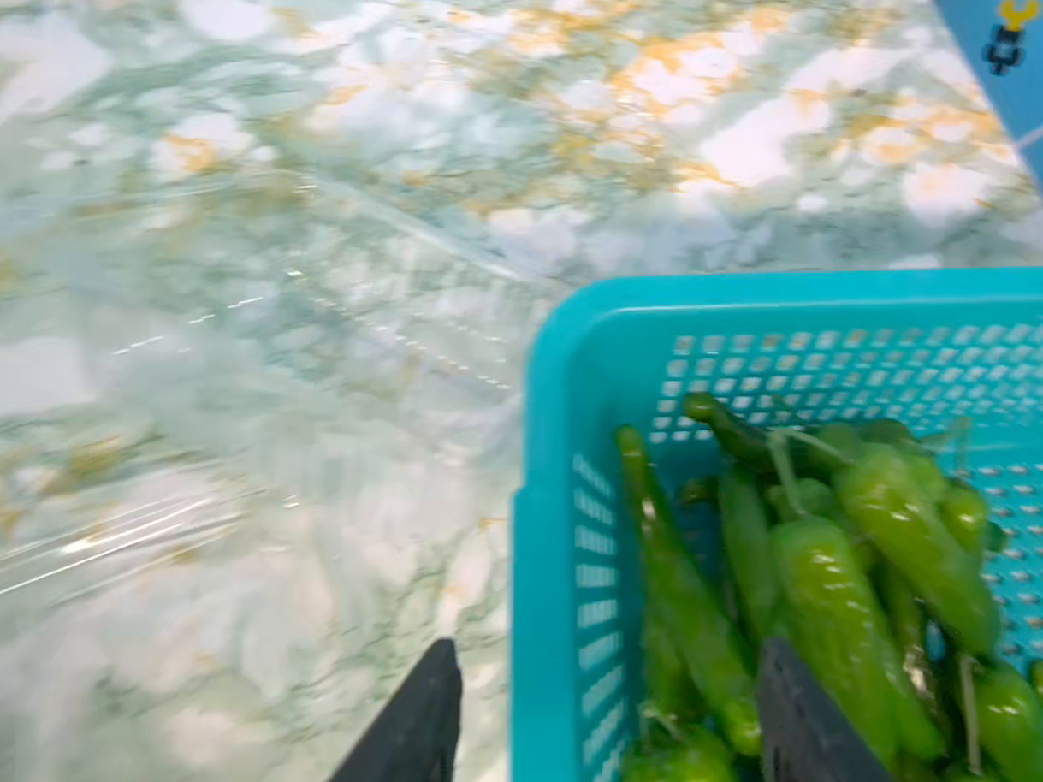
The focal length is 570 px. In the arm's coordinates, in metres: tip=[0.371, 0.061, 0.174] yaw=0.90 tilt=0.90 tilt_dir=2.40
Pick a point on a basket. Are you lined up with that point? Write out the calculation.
Basket: pixel (983, 302)
Where the gripper would land if lowered straight down: (572, 658)
Error right in the picture ~ 0.135 m
Error up in the picture ~ 0.101 m
Picture right, in the arm's axes = (cos(yaw), sin(yaw)) = (cos(0.90), sin(0.90)) = (0.622, 0.783)
Picture up, in the arm's axes = (-sin(yaw), cos(yaw)) = (-0.783, 0.622)
Move = error right * picture right + error up * picture up = 0.135 * (0.622, 0.783) + 0.101 * (-0.783, 0.622) = (0.005, 0.169) m
Goal = tip + move = (0.371, 0.061) + (0.005, 0.169) = (0.376, 0.230) m
Length of the move = sqrt(0.005**2 + 0.169**2) = 0.169 m
Lined up (within 0.02 m)? 0.169 >= 0.02, so no
